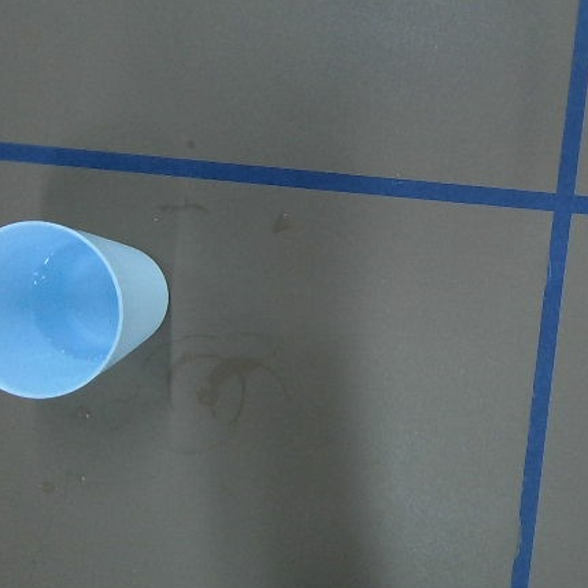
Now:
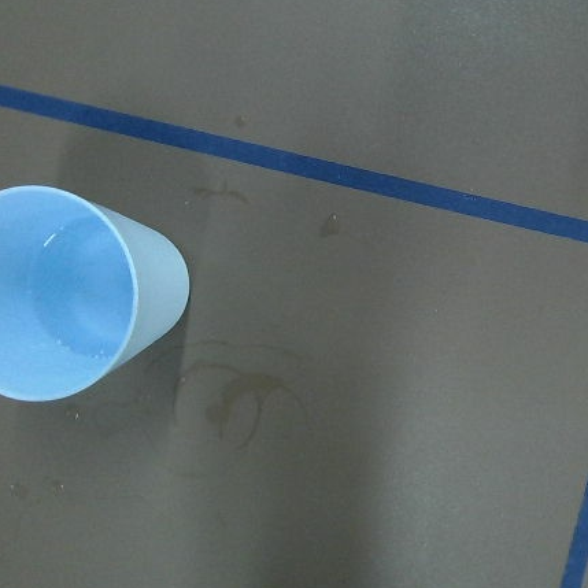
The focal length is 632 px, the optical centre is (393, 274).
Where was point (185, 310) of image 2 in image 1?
[167, 312]
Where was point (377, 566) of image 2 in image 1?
[363, 507]
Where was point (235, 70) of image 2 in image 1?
[181, 100]
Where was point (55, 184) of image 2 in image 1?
[41, 218]
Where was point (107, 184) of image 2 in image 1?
[85, 212]
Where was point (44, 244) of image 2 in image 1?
[39, 270]
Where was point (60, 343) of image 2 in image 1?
[65, 352]
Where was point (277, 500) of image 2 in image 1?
[270, 463]
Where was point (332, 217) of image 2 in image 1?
[282, 214]
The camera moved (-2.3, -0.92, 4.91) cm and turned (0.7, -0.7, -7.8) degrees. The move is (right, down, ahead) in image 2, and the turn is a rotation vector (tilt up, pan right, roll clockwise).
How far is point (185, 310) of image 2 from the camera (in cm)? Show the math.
In image 1: (167, 312)
Lens distortion: small
Without the rotation = (167, 312) rotated by (-0.7, 0.7, 7.8) degrees = (172, 289)
Disparity in y = 289 − 310 = -21 px
Pixels from centre = 289 − 274 = 15 px
Depth = (focal length × move down − pixels from centre × move ahead) ÷ disparity = (632 × (-0.92) − 15 × 4.91) ÷ (-21) = (-581.44 − 73.65) ÷ (-21) = -655.09 ÷ (-21) = 31.2 cm
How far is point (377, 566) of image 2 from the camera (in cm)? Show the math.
In image 1: (363, 507)
Lens distortion: small
Without the rotation = (363, 507) rotated by (-0.7, 0.7, 7.8) degrees = (339, 510)
Disparity in y = 510 − 566 = -56 px
Pixels from centre = 510 − 274 = 236 px
Depth = (focal length × move down − pixels from centre × move ahead) ÷ disparity = (632 × (-0.92) − 236 × 4.91) ÷ (-56) = (-581.44 − 1158.76) ÷ (-56) = -1740.2 ÷ (-56) = 31.1 cm
